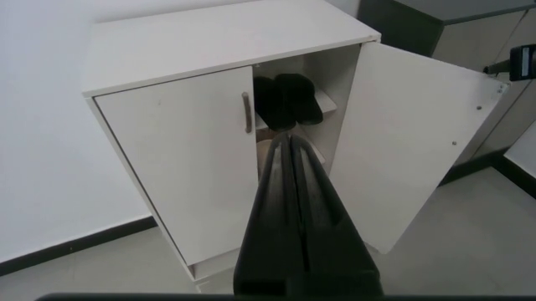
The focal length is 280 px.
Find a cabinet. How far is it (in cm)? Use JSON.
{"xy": [227, 38], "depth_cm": 48.5}
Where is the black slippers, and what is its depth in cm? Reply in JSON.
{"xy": [289, 96], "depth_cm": 69.8}
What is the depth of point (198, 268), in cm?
95.8
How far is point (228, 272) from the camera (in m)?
0.963
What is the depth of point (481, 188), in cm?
133.8
